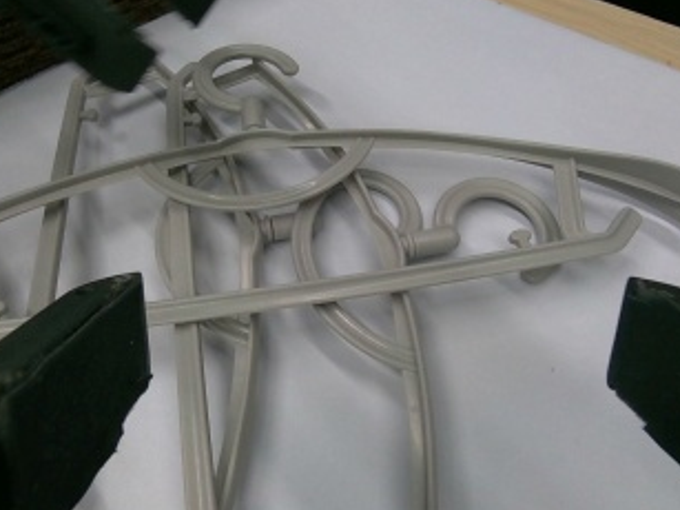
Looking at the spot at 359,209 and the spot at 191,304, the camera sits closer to the spot at 191,304.
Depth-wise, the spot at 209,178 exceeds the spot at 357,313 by 1.8 inches.
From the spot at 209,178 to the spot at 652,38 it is 14.5 inches.
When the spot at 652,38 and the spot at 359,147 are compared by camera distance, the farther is the spot at 652,38.
